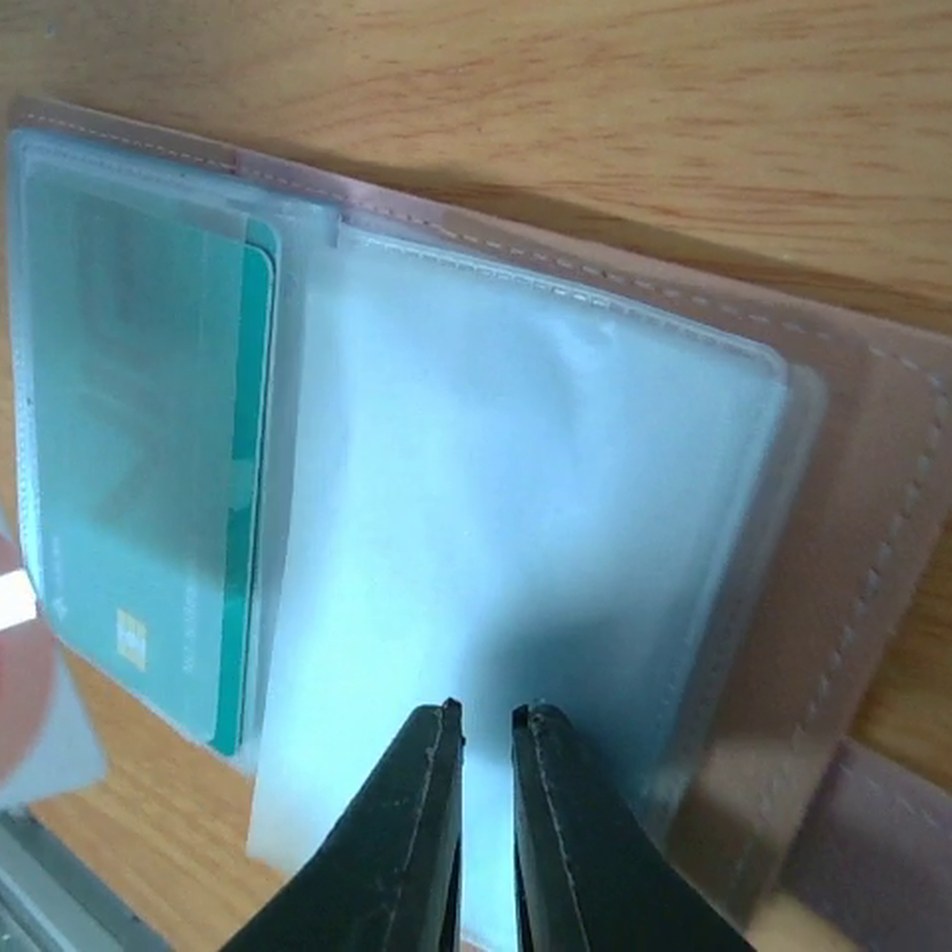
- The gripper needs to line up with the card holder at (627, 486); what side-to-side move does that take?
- 15 millimetres to the right
